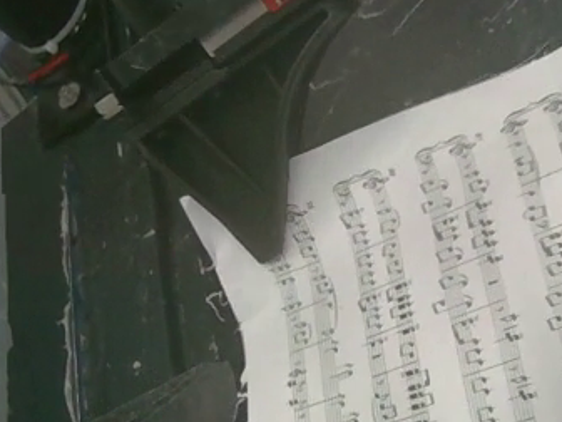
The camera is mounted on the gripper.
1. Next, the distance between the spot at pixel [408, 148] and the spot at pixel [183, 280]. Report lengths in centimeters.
Approximately 14.3 centimeters
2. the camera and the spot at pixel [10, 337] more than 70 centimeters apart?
No
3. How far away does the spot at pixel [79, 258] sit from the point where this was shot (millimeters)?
Approximately 463 millimeters
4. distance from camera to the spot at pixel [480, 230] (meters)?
Approximately 0.294 meters
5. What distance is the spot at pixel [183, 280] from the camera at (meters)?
Approximately 0.401 meters
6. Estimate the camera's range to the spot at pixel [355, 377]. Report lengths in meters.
Approximately 0.304 meters
